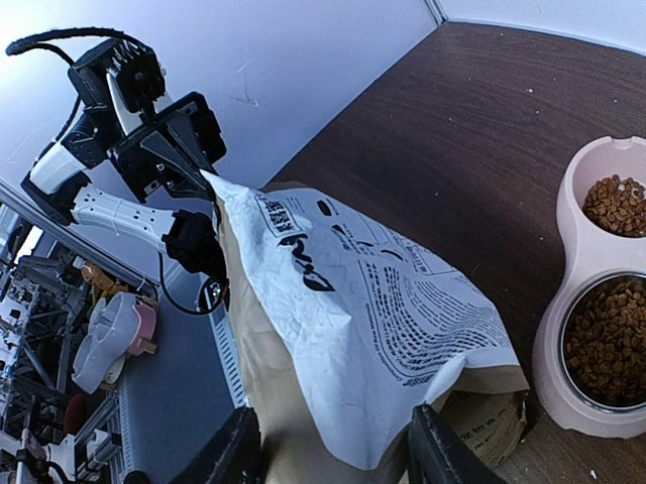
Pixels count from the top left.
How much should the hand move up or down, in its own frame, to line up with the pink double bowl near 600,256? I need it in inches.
The up/down move of the end effector in its own frame that lines it up with the pink double bowl near 600,256 is 0.8 inches down.
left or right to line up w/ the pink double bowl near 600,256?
To center on the pink double bowl near 600,256, the arm must translate right.
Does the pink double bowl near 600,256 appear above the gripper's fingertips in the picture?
Yes.
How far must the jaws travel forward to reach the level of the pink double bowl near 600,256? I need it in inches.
For the fingertips to be even with the pink double bowl near 600,256, the arm must advance 5.7 inches.
